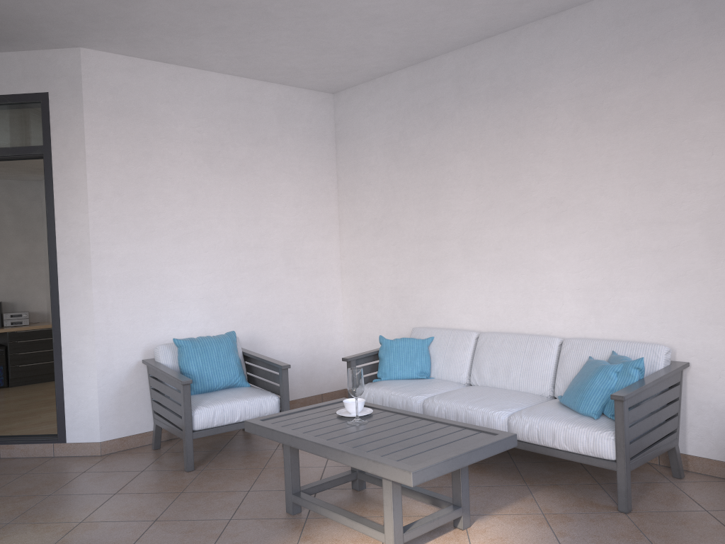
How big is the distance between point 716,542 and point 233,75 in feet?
15.0

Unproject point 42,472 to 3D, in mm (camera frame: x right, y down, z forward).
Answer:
(-2130, 1330, 4174)

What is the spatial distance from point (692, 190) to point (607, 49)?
105 cm

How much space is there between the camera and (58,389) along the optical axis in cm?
449

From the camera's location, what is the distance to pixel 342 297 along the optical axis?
5.98 m

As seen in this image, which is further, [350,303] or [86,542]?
[350,303]

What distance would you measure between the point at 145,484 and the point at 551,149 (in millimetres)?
3392

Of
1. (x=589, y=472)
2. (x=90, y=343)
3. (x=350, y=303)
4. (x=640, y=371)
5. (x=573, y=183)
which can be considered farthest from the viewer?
(x=350, y=303)

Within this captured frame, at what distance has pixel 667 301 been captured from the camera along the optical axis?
373 centimetres

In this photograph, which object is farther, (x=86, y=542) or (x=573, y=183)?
(x=573, y=183)

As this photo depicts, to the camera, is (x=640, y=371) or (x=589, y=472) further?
(x=589, y=472)

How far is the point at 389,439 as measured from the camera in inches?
116

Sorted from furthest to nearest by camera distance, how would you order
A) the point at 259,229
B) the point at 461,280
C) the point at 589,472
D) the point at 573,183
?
the point at 259,229, the point at 461,280, the point at 573,183, the point at 589,472

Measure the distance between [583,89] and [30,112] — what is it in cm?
382

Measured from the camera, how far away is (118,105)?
4.60 metres

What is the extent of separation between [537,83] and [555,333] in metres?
1.72

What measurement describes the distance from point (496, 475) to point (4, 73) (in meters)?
4.31

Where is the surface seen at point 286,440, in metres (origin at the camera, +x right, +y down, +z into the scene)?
(-0.38, 0.83, 3.11)

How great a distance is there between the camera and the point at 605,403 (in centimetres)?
339

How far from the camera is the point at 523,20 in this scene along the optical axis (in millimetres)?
4283

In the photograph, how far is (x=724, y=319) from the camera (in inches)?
138

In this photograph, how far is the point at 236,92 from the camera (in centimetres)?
526

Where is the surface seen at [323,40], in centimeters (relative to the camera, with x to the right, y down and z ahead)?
(-28, -166, 450)
